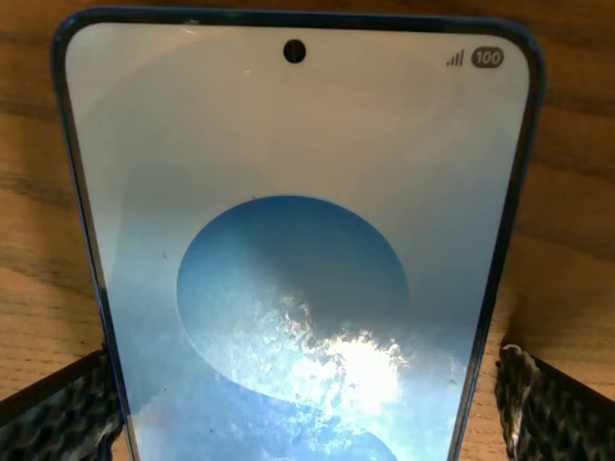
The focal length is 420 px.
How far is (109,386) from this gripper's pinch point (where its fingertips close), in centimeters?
4.7

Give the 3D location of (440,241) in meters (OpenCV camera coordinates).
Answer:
(0.025, 0.002, 0.077)

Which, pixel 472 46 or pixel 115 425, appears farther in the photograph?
pixel 115 425

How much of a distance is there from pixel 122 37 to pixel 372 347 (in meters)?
0.072

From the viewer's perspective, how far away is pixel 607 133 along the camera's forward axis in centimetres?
7.3

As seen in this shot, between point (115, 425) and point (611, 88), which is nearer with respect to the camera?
point (611, 88)

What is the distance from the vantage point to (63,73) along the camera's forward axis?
0.231 ft

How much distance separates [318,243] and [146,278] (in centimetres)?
3.5

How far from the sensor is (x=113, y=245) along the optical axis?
0.264 ft

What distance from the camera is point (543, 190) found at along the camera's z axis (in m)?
0.077

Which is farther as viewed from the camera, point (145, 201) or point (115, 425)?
point (115, 425)

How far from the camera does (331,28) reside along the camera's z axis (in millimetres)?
65

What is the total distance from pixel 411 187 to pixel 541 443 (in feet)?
0.200

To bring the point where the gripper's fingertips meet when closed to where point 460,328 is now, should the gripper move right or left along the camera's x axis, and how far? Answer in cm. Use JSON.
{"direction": "right", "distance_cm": 3.0}

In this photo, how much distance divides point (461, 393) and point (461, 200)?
0.146 feet

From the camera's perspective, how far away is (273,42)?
0.216 ft

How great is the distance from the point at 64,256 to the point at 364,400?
0.070 m

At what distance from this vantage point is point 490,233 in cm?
7.7

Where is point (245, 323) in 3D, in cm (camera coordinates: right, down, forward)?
(-1.2, 1.9, 8.4)

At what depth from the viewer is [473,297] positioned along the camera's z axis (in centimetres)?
8.2

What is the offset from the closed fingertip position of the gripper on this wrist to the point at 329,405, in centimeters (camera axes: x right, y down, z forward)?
(0.4, 0.4, -0.5)

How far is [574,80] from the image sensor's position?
69 mm

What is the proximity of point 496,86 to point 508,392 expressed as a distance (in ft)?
0.226

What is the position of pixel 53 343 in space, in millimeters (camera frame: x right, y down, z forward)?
(-58, 26, 95)
